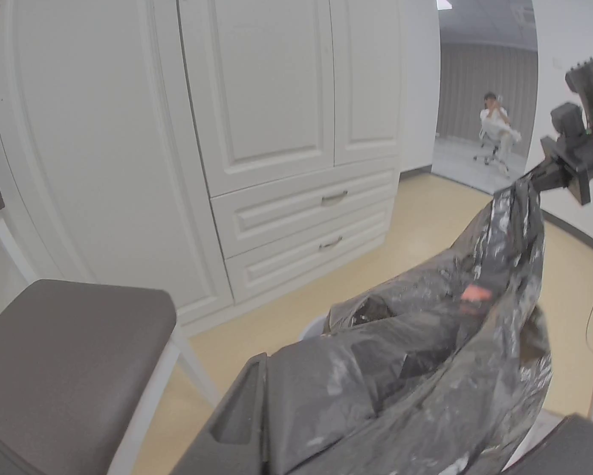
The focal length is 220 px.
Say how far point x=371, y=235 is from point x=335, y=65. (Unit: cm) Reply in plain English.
I'd say 69.7 centimetres.
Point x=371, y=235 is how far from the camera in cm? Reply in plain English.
Estimated at 99.6 centimetres.
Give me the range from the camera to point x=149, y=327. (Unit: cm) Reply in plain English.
Around 20.0 centimetres.
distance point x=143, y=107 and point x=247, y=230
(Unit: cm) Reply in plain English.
Somewhere around 39.2 centimetres.
